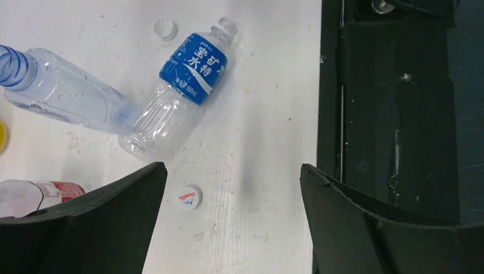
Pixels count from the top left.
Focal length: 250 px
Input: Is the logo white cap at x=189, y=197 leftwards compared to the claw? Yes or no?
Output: Yes.
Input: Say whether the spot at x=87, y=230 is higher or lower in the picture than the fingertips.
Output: The spot at x=87, y=230 is lower in the picture.
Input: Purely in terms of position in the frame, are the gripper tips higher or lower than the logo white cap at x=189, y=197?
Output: The gripper tips are higher in the frame.
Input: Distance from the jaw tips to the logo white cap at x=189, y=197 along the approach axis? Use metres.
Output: 0.067 metres from the fingertips.
